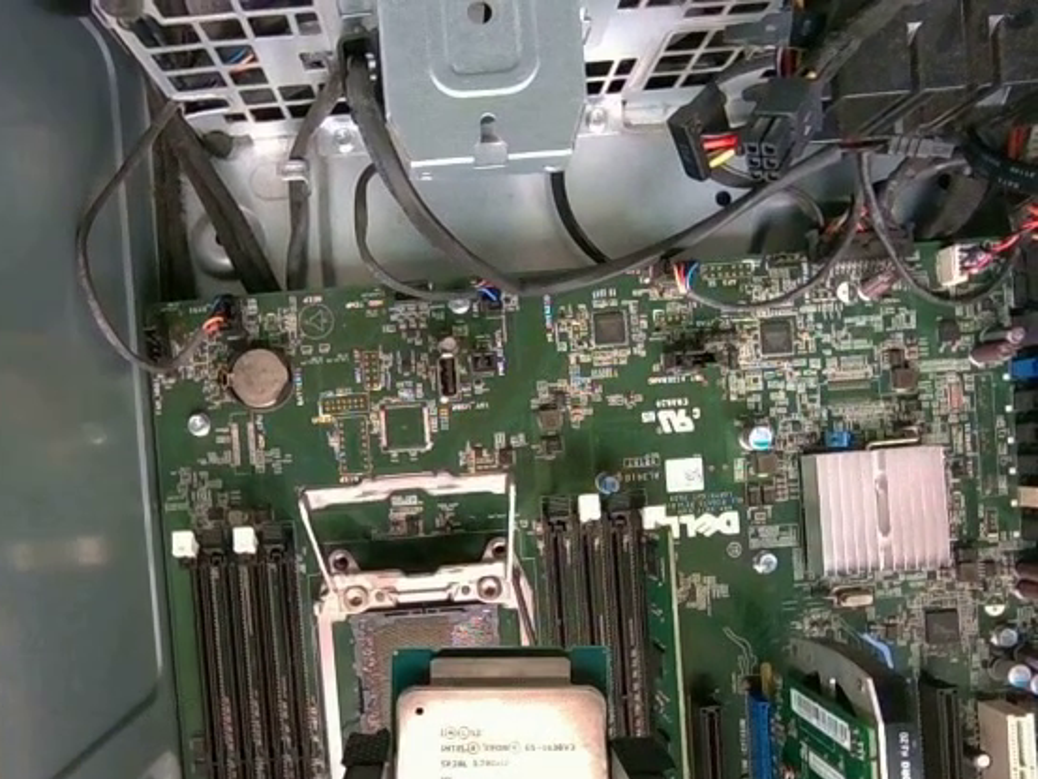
The finned heatsink at <877, 517>: how wide (mm)? Just the number.
47
Checking: how far is the finned heatsink at <877, 517> from my camera right now (mm)? Just the number.
250
